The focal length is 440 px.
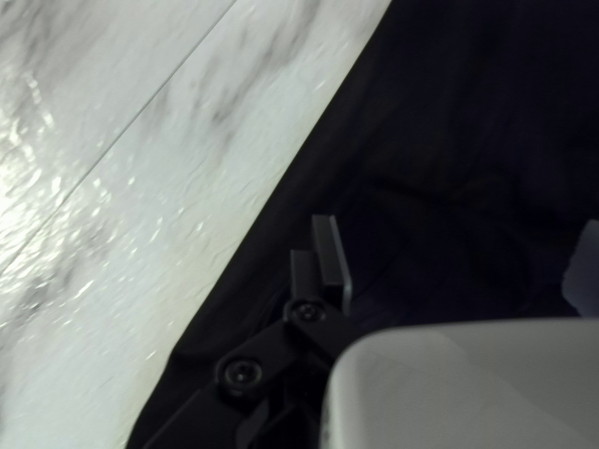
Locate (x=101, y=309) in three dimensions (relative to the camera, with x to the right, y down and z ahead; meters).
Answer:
(-0.089, 0.038, 0.193)

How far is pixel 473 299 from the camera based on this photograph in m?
0.216

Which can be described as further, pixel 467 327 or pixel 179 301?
pixel 179 301

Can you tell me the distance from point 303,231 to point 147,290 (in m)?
0.075

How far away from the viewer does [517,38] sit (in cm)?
19.2

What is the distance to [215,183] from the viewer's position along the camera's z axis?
191 millimetres

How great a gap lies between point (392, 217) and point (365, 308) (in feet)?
0.147

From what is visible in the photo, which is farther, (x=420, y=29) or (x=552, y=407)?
(x=420, y=29)

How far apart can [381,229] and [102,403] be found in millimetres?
156

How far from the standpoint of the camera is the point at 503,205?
0.691 feet

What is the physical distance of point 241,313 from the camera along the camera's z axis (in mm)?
204

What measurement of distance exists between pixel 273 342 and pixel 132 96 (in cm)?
12.4

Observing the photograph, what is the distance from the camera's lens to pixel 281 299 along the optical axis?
0.663 ft

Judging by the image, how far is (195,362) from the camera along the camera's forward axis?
203 mm

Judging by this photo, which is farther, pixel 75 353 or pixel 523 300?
pixel 523 300

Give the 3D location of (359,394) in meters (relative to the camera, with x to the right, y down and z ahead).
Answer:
(0.009, 0.026, 0.068)

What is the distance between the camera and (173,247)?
0.194 metres

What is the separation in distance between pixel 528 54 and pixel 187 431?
0.652 ft

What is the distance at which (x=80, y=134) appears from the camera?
0.172 meters

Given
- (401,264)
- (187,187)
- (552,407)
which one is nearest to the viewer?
(552,407)

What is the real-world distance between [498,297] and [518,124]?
0.081 meters

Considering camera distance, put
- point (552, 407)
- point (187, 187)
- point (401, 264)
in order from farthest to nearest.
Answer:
point (401, 264), point (187, 187), point (552, 407)

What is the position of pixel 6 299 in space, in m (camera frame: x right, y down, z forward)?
(-0.125, 0.032, 0.181)
